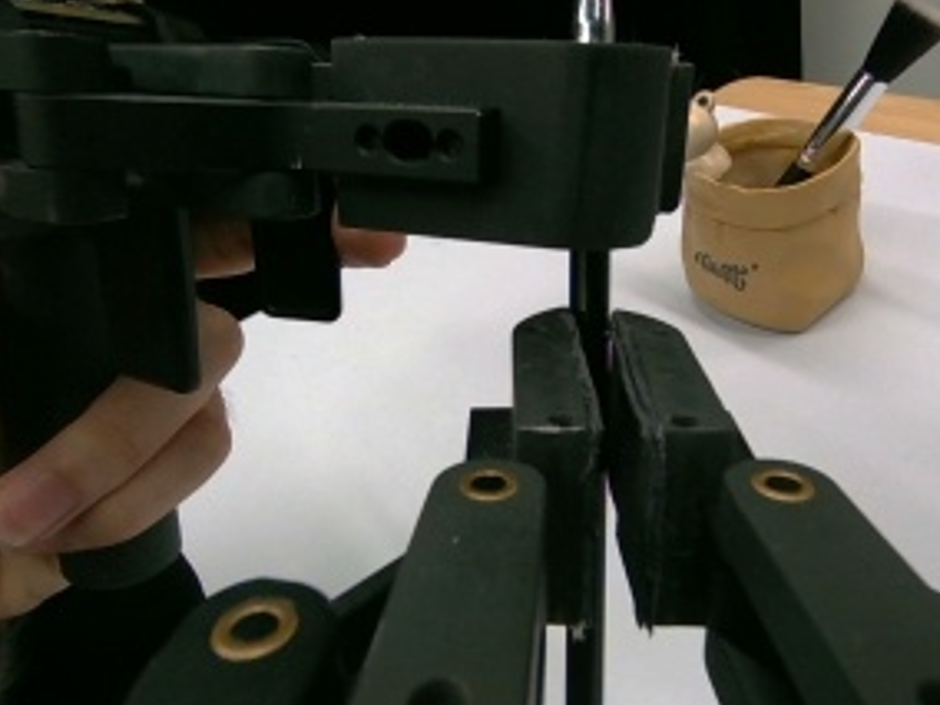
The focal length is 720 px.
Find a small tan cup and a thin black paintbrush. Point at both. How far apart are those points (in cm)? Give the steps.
Small tan cup: pixel (769, 236), depth ≈ 30.6 cm
Thin black paintbrush: pixel (918, 24), depth ≈ 27.3 cm
Offset in the image plane ≈ 9.0 cm
Depth offset = 30.6 - 27.3 = 3.3 cm
Straight-line distance = √(offset in the image plane² + depth offset²) = √(9.0² + 3.3²) = 9.6 cm
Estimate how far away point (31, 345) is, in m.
0.145
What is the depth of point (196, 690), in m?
0.046
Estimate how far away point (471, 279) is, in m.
0.456
